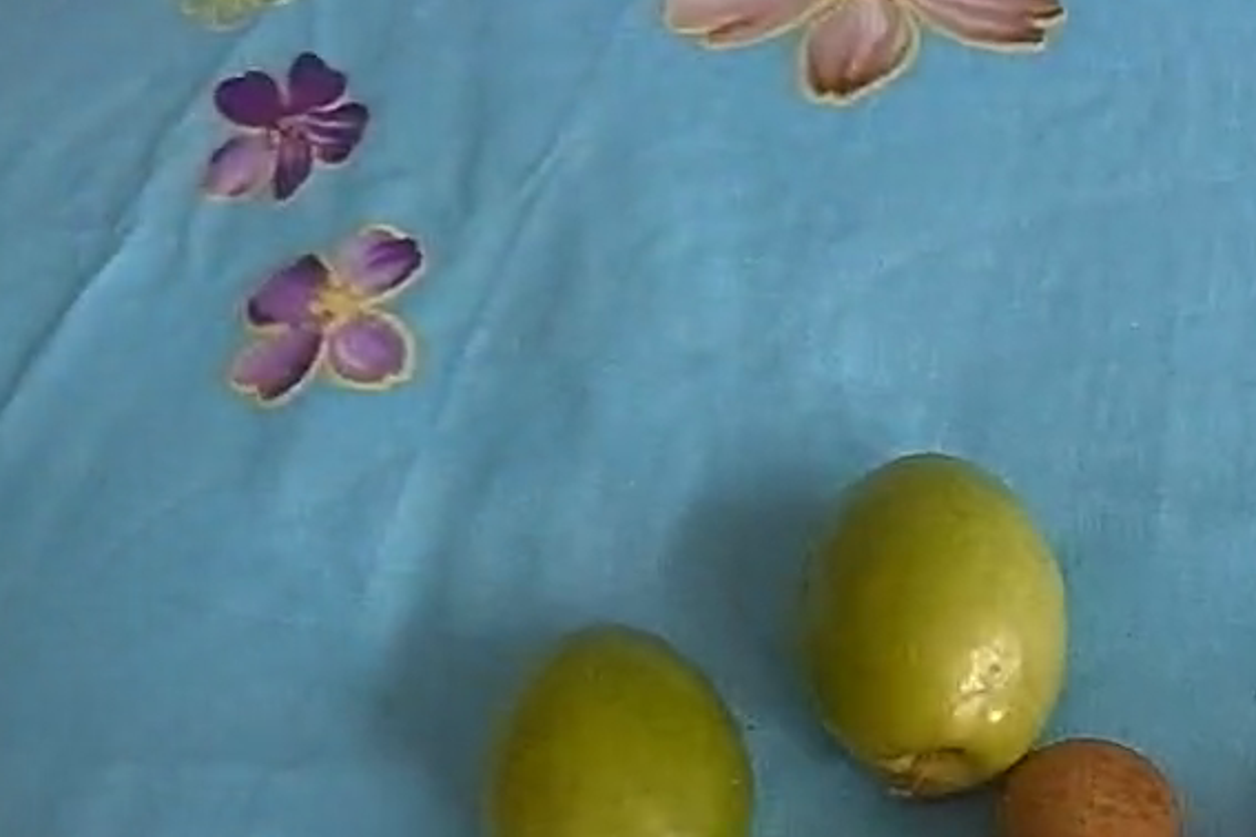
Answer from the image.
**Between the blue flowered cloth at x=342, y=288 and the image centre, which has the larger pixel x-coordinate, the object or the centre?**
the centre

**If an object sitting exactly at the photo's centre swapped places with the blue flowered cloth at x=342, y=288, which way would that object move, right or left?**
left

